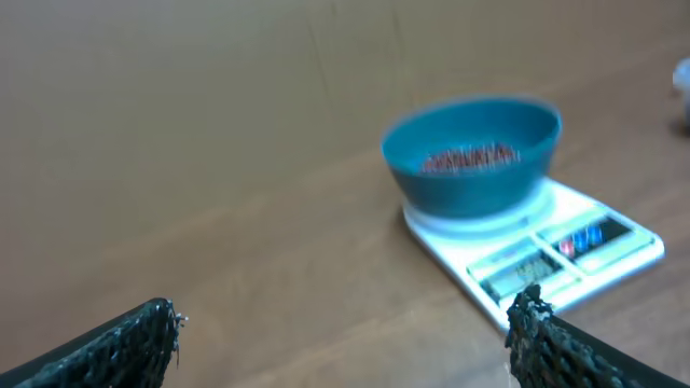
Does the scale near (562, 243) lie closer than 70 cm to the tips of the claw? True or false?
=> true
side-to-side offset of the round blue bowl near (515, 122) from fingertips
Give it in centimeters. Round it.
=> Something like 19 cm right.
How far should I advance the hand so its fingertips are level with the round blue bowl? Give it in centimeters. Round it.
=> 31 cm along the approach axis.
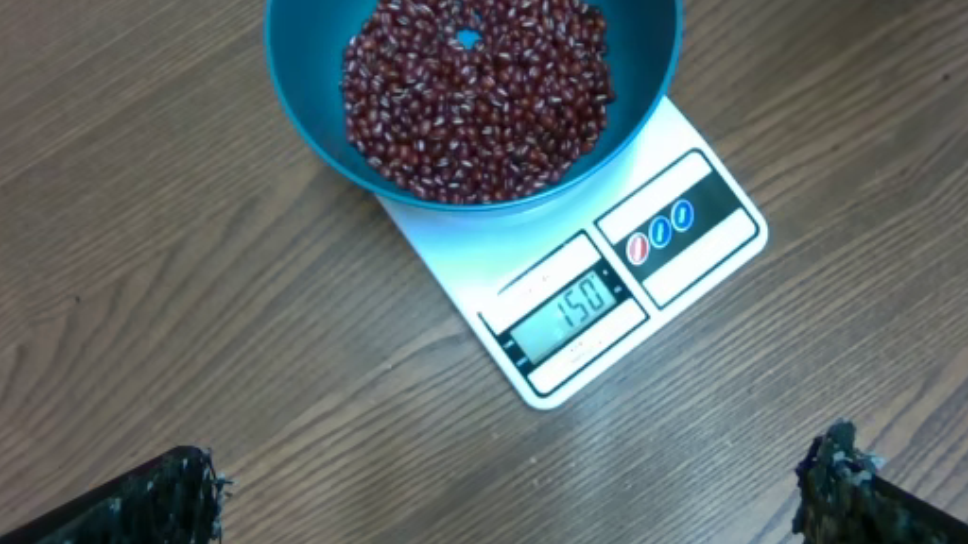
Does the white rectangular digital kitchen scale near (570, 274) lie closer than 9.8 cm to the tips of the claw? True or false?
=> false
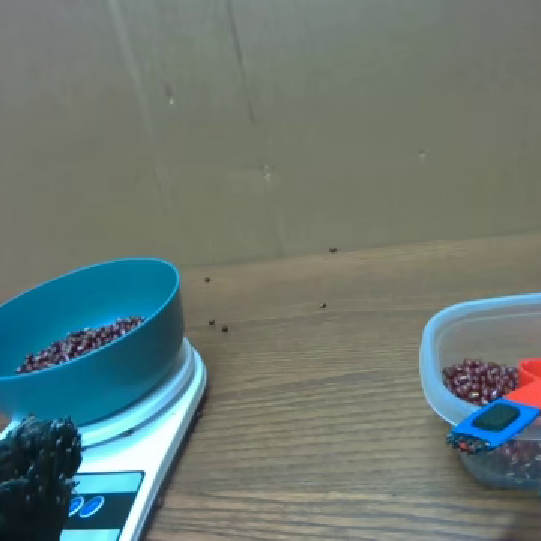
Does the bowl near (80, 389) lie closer than 40 cm to the tips of the claw? True or false?
=> true
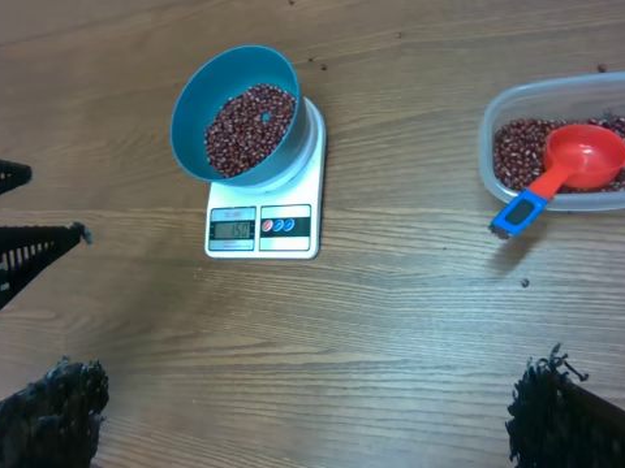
Does the scale near (263, 216) lie closer than 20 cm to the tips of the claw? True or false?
=> false
